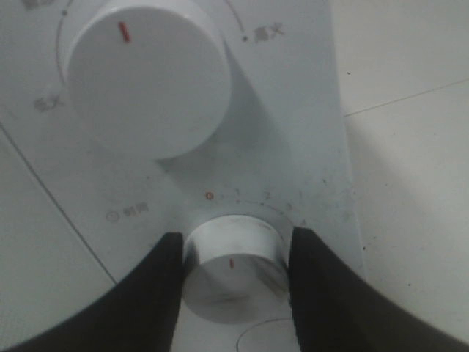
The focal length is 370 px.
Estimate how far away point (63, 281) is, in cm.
13.8
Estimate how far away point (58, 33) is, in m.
0.090
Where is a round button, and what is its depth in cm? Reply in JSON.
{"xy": [147, 69], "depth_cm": 8.0}
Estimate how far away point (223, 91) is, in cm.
8.5
